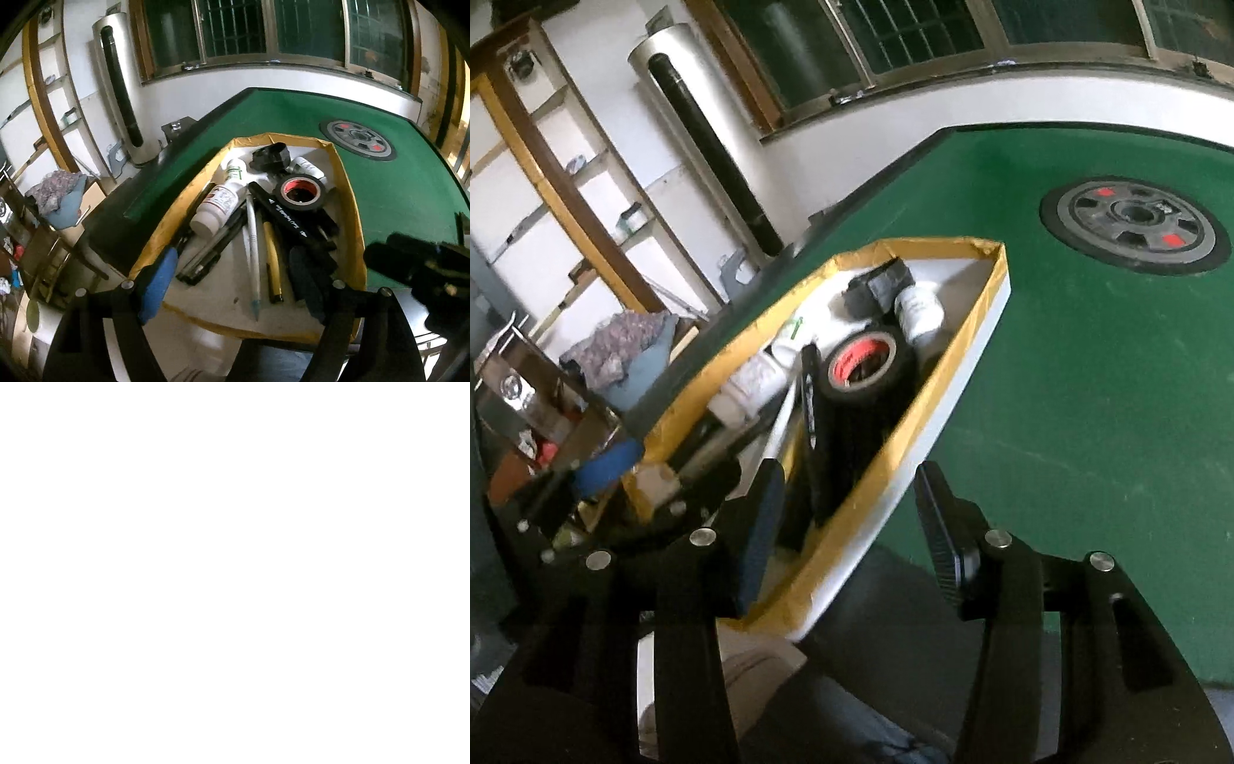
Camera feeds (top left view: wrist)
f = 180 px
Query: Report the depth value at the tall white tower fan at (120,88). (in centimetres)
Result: Around 117.0 cm
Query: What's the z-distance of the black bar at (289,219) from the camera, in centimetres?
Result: Around 17.2 cm
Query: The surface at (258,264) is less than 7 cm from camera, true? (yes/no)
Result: No
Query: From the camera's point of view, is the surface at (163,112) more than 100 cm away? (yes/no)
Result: Yes
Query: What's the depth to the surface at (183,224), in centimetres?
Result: Around 20.2 cm
